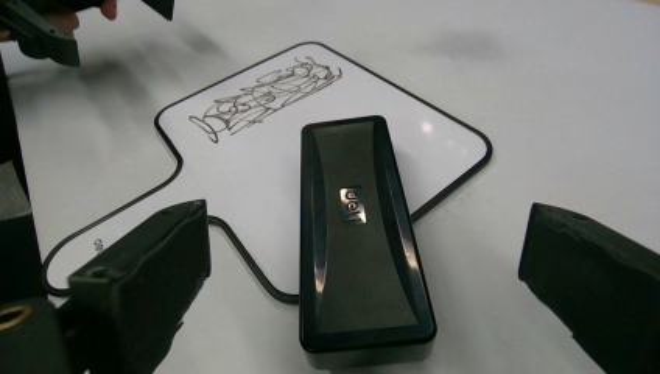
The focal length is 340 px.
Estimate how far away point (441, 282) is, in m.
0.160
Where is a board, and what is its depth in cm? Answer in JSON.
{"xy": [436, 136], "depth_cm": 21.8}
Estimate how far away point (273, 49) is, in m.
0.324
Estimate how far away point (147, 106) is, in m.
0.286
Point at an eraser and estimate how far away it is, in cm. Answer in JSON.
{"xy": [358, 234], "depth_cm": 14.5}
